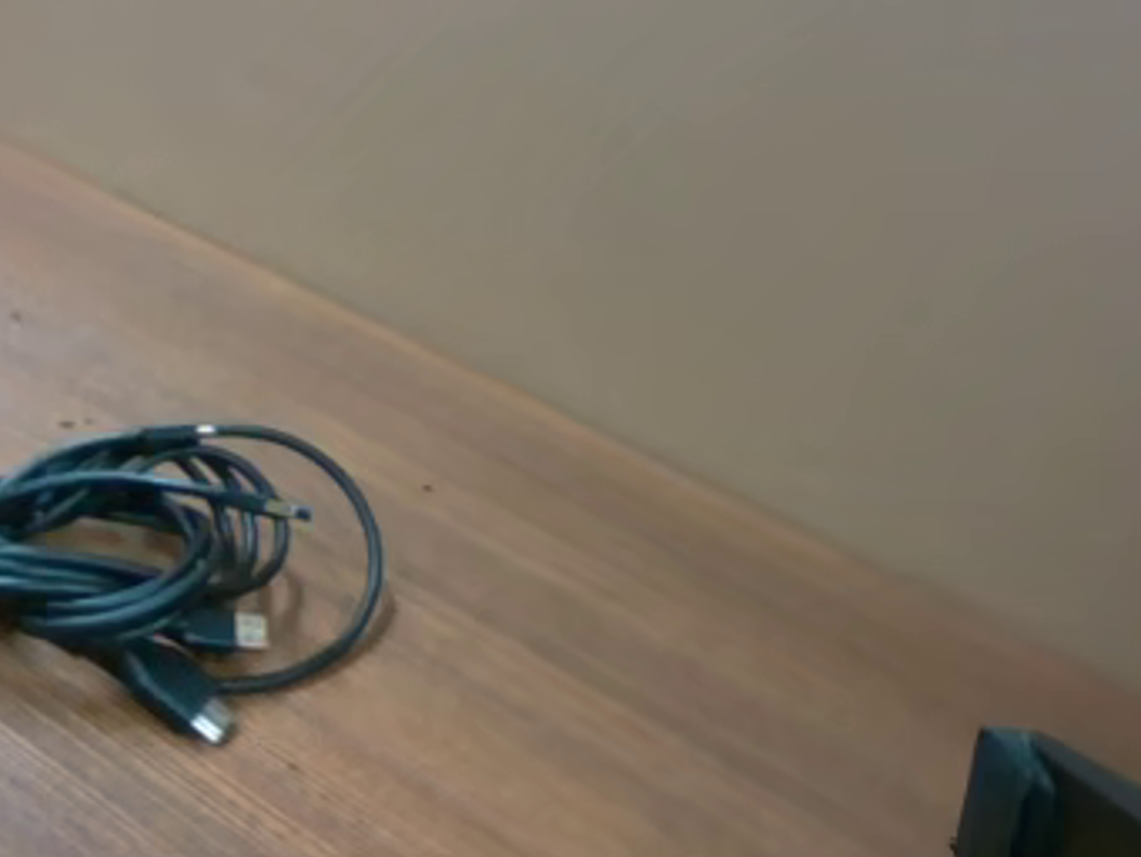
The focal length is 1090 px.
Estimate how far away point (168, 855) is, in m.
0.304
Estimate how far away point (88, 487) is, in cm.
40.3
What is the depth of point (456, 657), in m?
0.422
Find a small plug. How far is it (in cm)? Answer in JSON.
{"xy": [165, 681], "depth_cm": 34.4}
